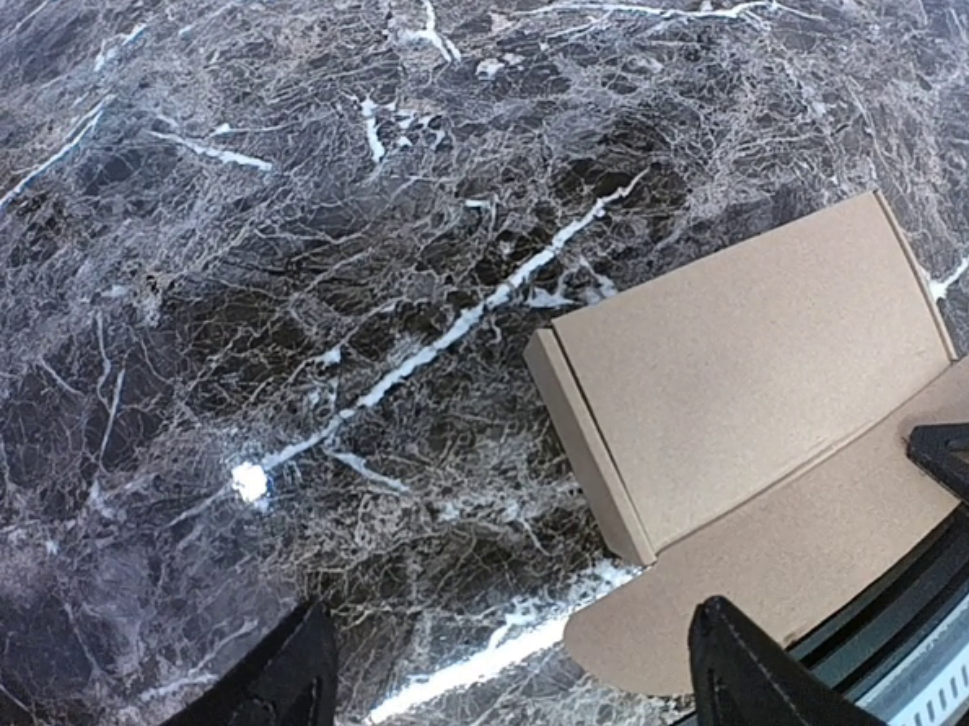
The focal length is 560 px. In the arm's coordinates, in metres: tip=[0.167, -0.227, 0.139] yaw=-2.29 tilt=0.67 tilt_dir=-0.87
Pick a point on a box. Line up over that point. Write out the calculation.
Box: at (736, 401)
Where the gripper would land: (482, 546)
Gap right in the picture ≈ 0.089 m
Gap up in the picture ≈ 0.051 m
Picture right, in the arm's axes = (cos(yaw), sin(yaw)) = (cos(-2.29), sin(-2.29)) = (-0.659, -0.752)
Picture up, in the arm's axes = (-sin(yaw), cos(yaw)) = (0.752, -0.659)
Move = gap right · picture right + gap up · picture up = 0.089 · (-0.659, -0.752) + 0.051 · (0.752, -0.659) = (-0.020, -0.101) m
New position = tip + move = (0.167, -0.227) + (-0.020, -0.101) = (0.147, -0.328) m
Distance to move = √((-0.020)² + (-0.101)²) = 0.103 m
Already lined up (within 0.02 m)? 0.103 ≥ 0.02, so no
